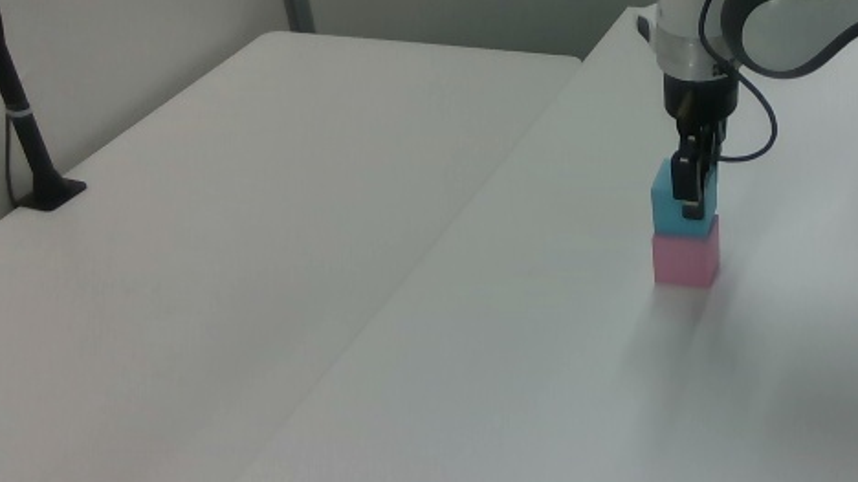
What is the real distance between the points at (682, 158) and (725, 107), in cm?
6.5
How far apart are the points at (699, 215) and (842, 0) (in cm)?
34.2
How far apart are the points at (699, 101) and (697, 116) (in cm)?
1.7
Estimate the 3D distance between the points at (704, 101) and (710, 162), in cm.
7.8
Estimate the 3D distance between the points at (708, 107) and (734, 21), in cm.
16.7
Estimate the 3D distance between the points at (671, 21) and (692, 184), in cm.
17.2
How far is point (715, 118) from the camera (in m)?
1.111
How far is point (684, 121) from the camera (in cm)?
111.8
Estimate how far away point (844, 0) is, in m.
0.899
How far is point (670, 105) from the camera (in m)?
1.122
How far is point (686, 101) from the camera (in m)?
1.101
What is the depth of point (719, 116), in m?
1.111
